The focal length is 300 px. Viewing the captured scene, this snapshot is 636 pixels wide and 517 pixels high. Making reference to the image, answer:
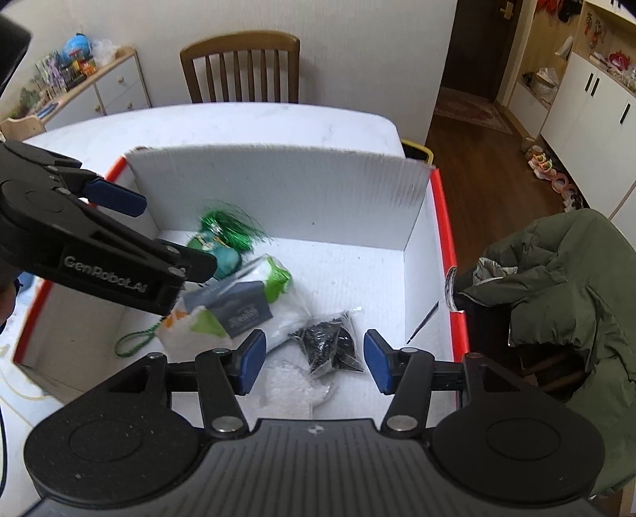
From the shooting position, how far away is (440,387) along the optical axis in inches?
3.31

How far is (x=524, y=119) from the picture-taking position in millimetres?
1865

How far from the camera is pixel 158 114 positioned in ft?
1.582

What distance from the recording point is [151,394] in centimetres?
6.1

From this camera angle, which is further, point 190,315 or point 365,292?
point 365,292

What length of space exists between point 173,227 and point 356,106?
3.528ft

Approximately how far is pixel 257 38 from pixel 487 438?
1131mm

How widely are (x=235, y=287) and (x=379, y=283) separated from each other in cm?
13.3

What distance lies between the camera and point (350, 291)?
0.270 meters

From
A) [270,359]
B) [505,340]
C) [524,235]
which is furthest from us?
[505,340]

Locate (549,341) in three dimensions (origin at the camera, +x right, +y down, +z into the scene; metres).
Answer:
(0.420, 0.137, 0.400)

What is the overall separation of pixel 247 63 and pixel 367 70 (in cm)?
46.4

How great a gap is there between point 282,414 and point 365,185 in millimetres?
189

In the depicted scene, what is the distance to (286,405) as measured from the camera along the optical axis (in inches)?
7.86

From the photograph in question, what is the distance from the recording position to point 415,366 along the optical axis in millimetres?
84

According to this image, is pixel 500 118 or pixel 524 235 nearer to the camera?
pixel 524 235

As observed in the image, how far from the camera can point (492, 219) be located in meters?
1.365

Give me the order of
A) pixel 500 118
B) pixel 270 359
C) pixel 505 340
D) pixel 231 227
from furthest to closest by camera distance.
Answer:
pixel 500 118 > pixel 505 340 > pixel 231 227 > pixel 270 359

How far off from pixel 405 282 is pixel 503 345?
441 mm

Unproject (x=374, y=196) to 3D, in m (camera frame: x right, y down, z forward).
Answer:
(0.050, -0.058, 0.243)

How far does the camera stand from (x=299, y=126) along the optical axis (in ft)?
1.411

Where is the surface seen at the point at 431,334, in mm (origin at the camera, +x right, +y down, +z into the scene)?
(75, 45, 180)

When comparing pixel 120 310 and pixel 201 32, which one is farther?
pixel 201 32
